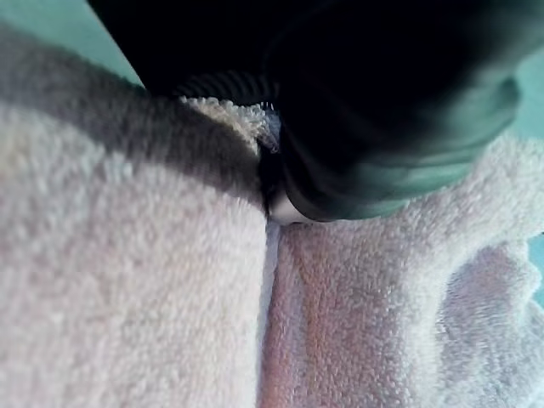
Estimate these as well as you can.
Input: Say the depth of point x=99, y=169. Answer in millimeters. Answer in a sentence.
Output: In this image, the depth of point x=99, y=169 is roughly 83 mm.
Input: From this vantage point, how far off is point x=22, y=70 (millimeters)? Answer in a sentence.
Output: From where the picture was taken, point x=22, y=70 is about 74 mm away.
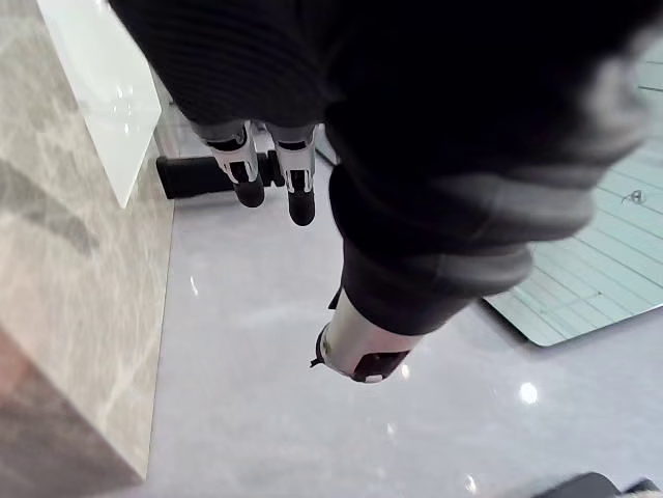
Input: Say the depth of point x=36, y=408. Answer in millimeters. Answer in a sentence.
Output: In this image, the depth of point x=36, y=408 is roughly 109 mm.
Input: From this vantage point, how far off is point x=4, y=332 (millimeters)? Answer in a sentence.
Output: From where the picture was taken, point x=4, y=332 is about 88 mm away.
